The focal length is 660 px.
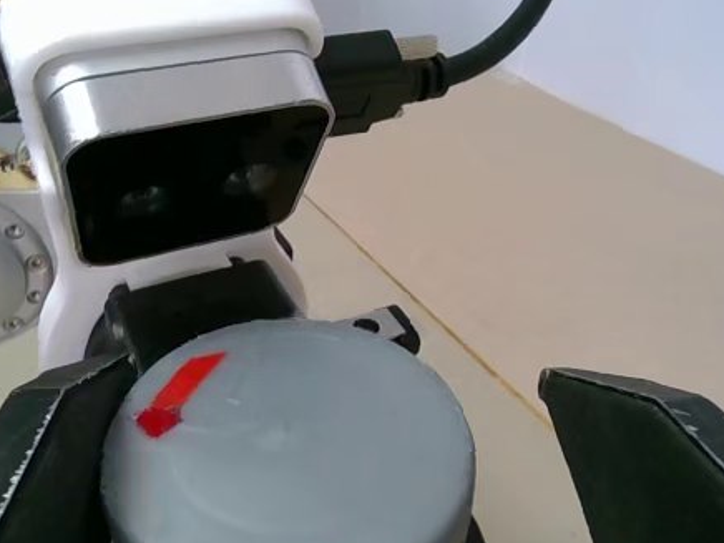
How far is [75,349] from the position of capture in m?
0.14

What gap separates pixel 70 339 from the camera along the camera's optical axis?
14.1 cm

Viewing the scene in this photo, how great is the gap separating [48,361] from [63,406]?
0.298ft

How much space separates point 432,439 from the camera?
79mm

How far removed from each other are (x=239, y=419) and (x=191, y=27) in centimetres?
5.6

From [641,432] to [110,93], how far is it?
0.08 m

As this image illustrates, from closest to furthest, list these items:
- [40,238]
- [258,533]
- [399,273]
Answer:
[258,533] → [40,238] → [399,273]

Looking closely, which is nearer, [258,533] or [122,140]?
[258,533]

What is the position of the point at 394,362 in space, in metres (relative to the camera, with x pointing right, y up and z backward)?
(0.004, -0.013, -0.090)

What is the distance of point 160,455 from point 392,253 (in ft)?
1.42

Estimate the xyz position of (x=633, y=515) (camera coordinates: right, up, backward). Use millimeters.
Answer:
(33, -30, -80)

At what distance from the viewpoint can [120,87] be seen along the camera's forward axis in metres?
0.09

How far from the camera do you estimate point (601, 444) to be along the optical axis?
0.289 ft

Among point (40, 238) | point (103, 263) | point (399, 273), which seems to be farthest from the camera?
point (399, 273)

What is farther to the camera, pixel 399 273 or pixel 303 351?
pixel 399 273

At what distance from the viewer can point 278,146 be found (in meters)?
0.11

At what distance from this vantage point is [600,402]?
8.9 centimetres

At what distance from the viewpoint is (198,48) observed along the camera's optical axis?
0.311 ft

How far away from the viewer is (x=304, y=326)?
99mm

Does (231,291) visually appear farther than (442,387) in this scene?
Yes

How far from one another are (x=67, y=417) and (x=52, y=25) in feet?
0.18

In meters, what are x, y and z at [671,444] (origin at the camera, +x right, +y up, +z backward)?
(0.034, -0.019, -0.074)
